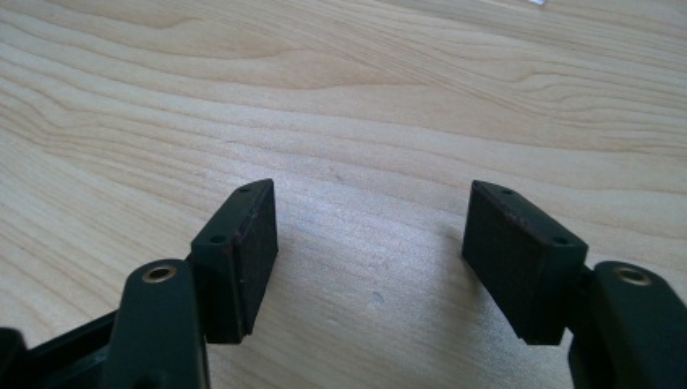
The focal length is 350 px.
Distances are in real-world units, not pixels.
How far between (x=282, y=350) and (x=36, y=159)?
0.11m

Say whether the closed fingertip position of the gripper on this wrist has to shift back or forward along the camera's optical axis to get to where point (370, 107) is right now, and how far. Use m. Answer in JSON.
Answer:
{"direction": "forward", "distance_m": 0.023}

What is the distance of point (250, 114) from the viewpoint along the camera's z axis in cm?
13.3

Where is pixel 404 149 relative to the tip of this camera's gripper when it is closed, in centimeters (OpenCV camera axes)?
(1.3, -2.2, 1.3)

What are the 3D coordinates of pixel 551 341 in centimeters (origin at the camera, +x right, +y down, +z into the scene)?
(4.3, 3.0, 7.2)

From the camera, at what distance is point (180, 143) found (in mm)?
127

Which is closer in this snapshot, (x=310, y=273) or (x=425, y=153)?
(x=310, y=273)

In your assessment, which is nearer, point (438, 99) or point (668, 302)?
point (668, 302)

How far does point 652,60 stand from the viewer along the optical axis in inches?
5.82

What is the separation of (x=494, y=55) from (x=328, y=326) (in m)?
0.13

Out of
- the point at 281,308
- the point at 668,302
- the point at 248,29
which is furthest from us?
the point at 248,29

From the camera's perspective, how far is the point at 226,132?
129mm

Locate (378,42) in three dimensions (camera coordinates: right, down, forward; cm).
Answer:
(1.5, -6.6, 15.3)

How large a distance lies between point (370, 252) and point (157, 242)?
0.07 metres

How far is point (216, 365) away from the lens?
91mm

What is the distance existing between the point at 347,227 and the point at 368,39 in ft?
0.30

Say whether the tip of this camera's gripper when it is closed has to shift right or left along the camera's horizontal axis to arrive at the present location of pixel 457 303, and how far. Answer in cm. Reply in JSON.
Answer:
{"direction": "right", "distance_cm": 2.4}

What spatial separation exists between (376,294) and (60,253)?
0.10m

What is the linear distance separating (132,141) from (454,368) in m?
0.13

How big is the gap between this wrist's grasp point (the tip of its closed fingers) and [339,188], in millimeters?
14

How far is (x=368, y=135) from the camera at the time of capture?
128 mm

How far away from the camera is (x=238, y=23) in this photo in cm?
16.0

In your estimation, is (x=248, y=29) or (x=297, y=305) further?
(x=248, y=29)

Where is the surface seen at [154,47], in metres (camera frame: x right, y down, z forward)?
(-0.082, -0.064, 0.152)

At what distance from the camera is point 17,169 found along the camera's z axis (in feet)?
0.40

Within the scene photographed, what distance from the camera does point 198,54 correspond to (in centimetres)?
15.0

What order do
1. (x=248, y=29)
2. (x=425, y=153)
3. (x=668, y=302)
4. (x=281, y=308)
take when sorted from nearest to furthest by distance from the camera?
(x=668, y=302) < (x=281, y=308) < (x=425, y=153) < (x=248, y=29)
